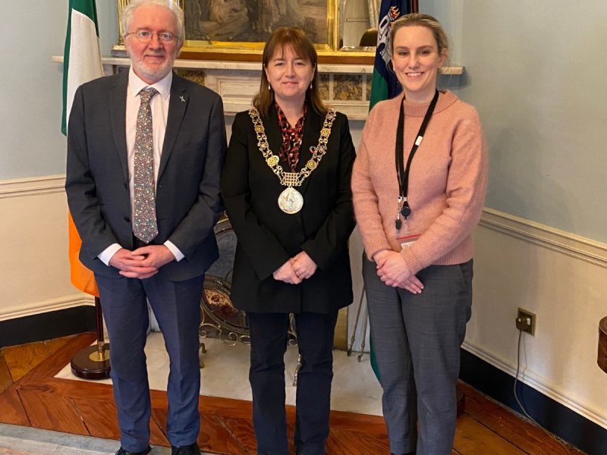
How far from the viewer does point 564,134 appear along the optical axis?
2536 mm

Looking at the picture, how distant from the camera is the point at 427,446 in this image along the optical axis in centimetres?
217

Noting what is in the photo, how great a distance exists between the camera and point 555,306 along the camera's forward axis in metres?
2.68

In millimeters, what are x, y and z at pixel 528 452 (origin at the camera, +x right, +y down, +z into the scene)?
(895, 897, 2621)

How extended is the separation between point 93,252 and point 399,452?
4.21 feet

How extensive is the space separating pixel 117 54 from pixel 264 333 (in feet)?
5.68

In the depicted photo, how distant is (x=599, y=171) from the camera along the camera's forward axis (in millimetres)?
2410

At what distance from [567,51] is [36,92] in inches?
99.4

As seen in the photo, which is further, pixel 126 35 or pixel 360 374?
pixel 360 374

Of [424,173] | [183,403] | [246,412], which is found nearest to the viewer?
[424,173]

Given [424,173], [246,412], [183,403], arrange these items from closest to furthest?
[424,173]
[183,403]
[246,412]

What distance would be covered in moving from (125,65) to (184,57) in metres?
0.30

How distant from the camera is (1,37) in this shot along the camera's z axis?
125 inches

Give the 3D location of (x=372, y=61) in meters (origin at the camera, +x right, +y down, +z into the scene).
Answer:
(0.33, -0.80, 3.12)

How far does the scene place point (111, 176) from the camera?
2.17m

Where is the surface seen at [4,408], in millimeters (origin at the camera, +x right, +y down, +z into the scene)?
(-1361, 823, 2883)

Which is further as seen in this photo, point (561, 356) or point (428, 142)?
point (561, 356)

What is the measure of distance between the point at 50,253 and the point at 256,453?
177 cm

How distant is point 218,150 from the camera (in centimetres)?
224

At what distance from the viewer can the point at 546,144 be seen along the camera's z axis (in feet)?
8.60

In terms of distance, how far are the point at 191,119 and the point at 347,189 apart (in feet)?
1.91

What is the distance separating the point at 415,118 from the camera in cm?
206

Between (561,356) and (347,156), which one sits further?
(561,356)
